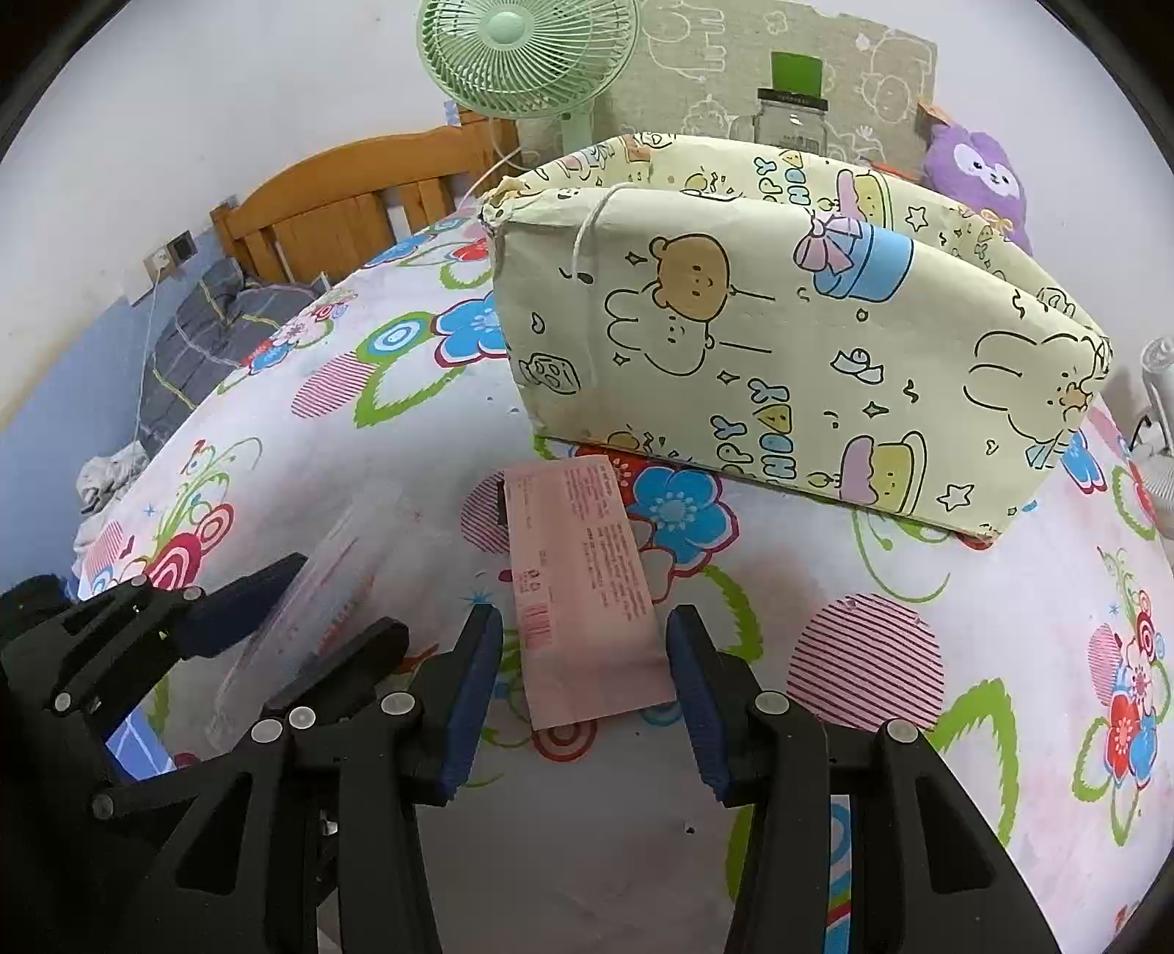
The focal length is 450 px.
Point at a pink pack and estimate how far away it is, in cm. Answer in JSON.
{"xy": [584, 580], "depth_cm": 12.9}
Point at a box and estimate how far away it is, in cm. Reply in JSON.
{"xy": [800, 331], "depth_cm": 9.7}
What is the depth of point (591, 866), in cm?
8.7
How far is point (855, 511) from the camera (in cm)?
14.4
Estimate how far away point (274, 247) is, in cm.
80.1
